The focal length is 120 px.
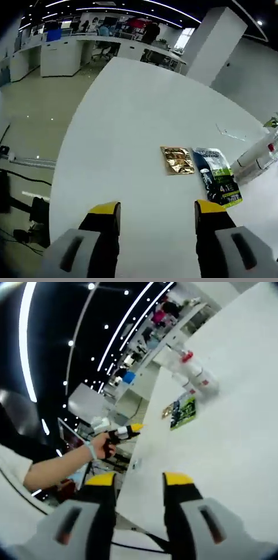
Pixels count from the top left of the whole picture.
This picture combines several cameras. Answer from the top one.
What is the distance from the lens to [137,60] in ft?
5.523

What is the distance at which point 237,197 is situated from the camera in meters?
0.191

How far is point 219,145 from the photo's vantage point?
0.311 metres

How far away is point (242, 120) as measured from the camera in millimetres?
610

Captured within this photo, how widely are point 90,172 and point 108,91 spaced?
250 mm

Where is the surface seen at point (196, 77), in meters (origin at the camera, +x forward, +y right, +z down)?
(2.185, 1.168, -1.342)

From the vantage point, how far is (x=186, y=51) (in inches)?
82.56

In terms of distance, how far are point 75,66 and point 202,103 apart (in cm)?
228.7

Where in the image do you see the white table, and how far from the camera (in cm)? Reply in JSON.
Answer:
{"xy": [133, 116], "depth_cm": 29.0}

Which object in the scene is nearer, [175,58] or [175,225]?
[175,225]

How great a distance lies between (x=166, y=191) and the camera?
184mm

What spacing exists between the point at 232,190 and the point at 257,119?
258.0cm

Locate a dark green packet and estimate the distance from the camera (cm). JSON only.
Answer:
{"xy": [218, 176], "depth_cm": 22.2}

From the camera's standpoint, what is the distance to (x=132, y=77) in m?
0.455

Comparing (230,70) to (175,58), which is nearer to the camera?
(175,58)

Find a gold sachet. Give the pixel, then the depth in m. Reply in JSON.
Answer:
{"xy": [176, 160], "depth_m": 0.231}

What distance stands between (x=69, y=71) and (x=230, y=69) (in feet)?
11.850

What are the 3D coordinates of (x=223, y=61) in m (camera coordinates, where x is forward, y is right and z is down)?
(1.748, 1.715, -1.737)

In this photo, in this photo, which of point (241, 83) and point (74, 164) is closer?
point (74, 164)

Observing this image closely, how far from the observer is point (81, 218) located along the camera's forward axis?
127 millimetres
